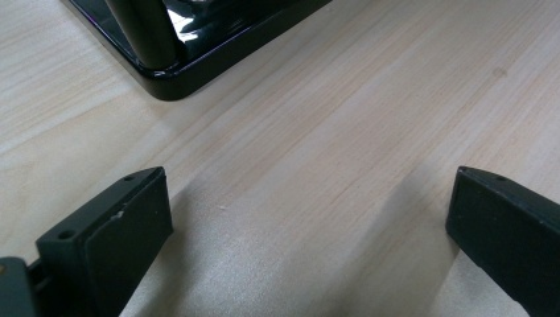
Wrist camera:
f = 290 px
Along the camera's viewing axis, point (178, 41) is 11.0 cm out.
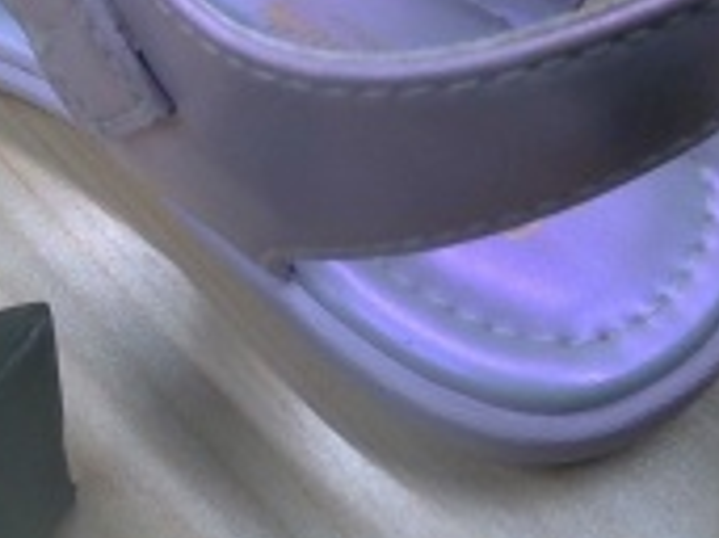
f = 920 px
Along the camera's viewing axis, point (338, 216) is 6.4 cm out.
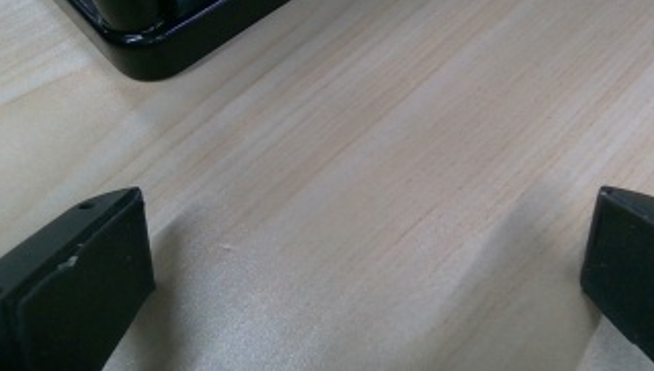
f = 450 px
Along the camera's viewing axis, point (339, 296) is 9.6 cm out.
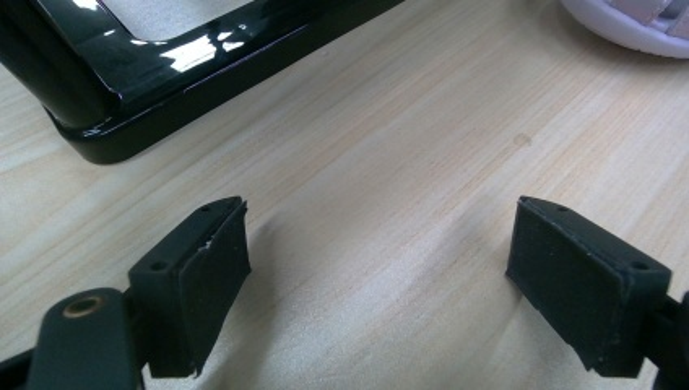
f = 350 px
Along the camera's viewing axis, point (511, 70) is 14.3 cm out.
